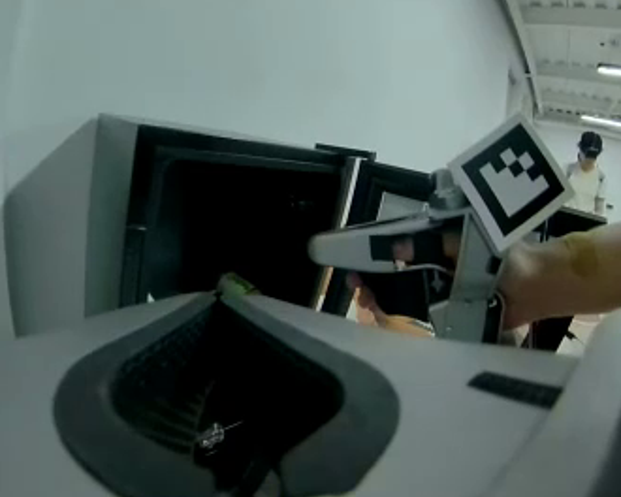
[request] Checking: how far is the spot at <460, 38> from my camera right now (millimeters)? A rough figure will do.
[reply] 1525mm
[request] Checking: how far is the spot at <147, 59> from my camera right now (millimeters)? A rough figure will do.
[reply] 431mm
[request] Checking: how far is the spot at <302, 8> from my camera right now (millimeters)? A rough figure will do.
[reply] 645mm
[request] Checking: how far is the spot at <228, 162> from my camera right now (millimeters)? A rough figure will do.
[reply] 314mm
